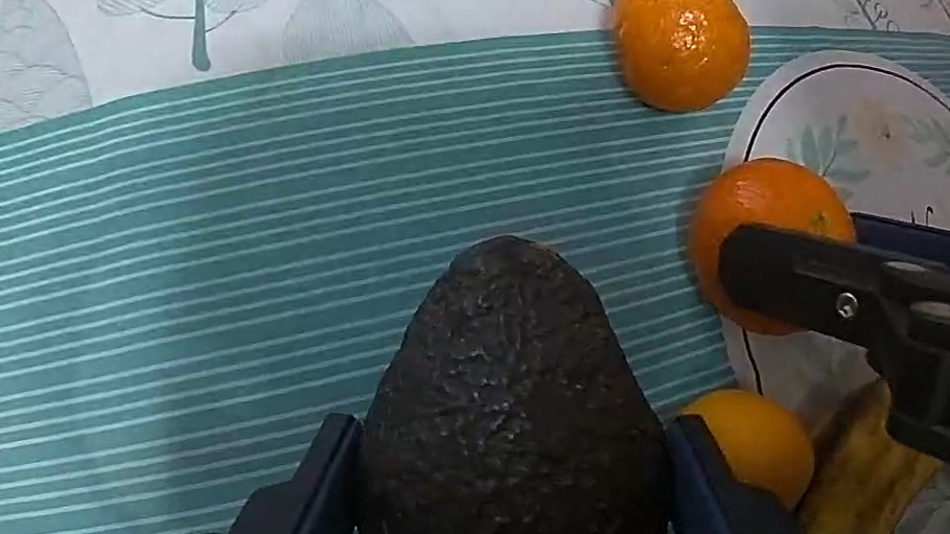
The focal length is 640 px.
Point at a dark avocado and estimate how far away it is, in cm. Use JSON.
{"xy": [511, 466], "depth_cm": 8.6}
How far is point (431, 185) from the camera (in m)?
0.160
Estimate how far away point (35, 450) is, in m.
0.117
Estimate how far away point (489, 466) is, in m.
0.086
